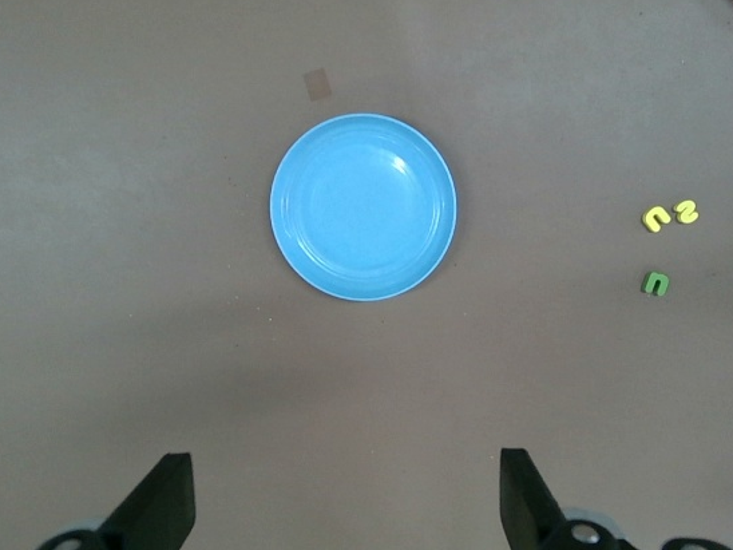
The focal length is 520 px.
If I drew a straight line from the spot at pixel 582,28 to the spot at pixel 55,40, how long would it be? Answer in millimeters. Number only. 554
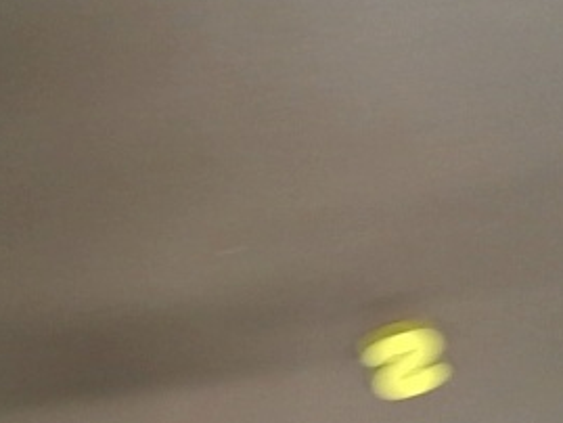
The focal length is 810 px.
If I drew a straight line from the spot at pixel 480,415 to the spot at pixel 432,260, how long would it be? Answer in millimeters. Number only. 63
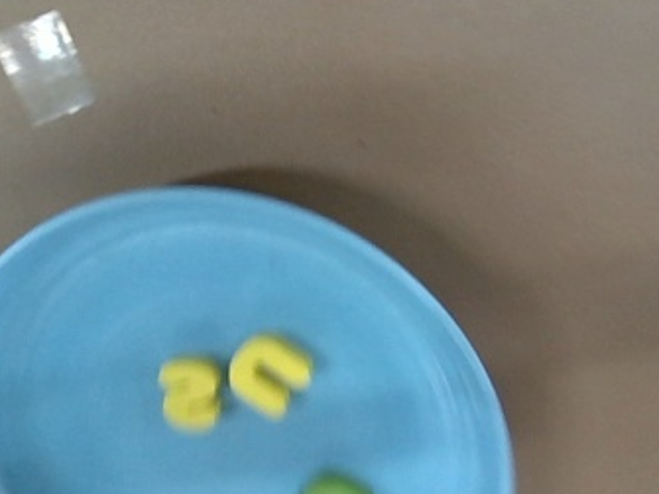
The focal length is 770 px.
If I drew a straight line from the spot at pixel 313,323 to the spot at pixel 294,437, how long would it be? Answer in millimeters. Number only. 44
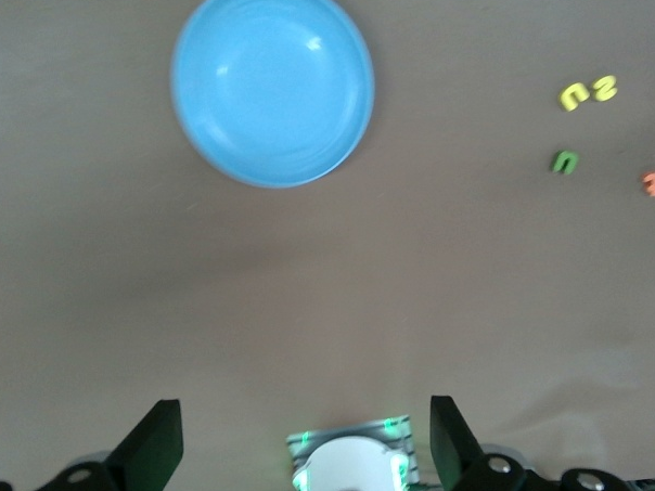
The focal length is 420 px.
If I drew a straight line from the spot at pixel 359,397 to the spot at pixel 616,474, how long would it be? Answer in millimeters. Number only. 497
